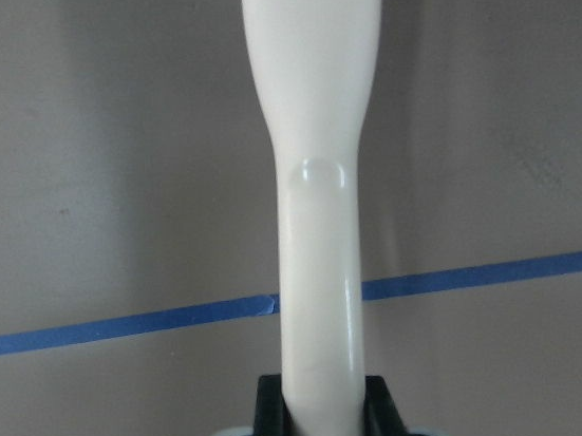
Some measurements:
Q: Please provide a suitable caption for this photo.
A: A gripper holds a smooth, pale object above a grey surface marked with a line.
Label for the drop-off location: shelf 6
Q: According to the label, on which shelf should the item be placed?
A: Shelf 6
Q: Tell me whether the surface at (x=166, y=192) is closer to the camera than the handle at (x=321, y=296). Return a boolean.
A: False
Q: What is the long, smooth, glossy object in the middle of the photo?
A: It appears to be the handle of a utensil or tool, although the rest of it is out of view.
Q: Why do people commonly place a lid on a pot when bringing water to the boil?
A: A lid traps heat and steam, so the water boils sooner.
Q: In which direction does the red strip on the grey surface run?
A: The strip is blue, running roughly left to right.
